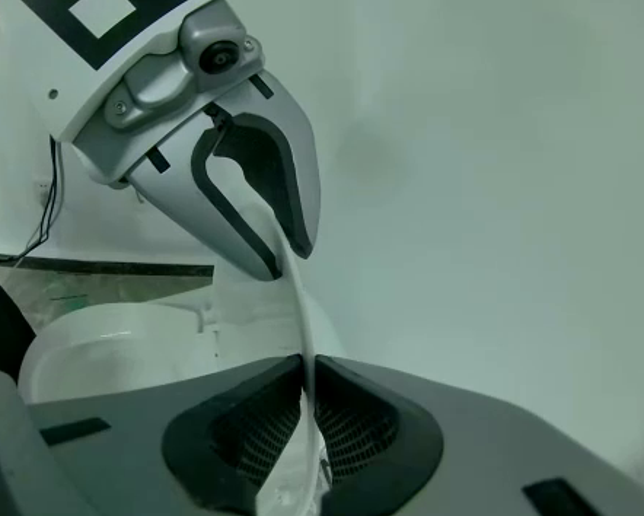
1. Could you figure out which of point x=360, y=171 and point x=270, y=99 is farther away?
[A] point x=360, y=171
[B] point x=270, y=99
A
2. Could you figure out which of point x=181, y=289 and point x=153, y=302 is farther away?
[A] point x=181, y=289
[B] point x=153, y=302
A
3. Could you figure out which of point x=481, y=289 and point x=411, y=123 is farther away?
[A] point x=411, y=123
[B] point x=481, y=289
A
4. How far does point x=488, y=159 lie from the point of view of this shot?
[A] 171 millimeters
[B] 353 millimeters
B
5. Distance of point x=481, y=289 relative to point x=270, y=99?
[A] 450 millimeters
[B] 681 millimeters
A
